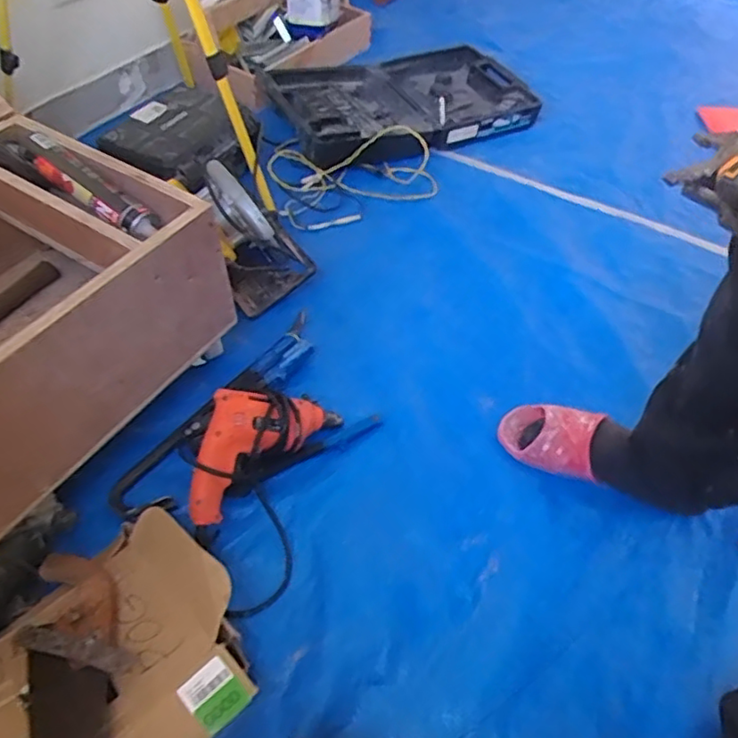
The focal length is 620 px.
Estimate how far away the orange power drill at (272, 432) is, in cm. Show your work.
Edges: (195, 526), (333, 412)
Real size ≈ 24.9 cm
Size in pixels = √((333 - 195)² + (526 - 412)²) = 179 px
Depth = focal length · real size / size in pixels = 620 · 24.9 / 179 = 86.2 cm
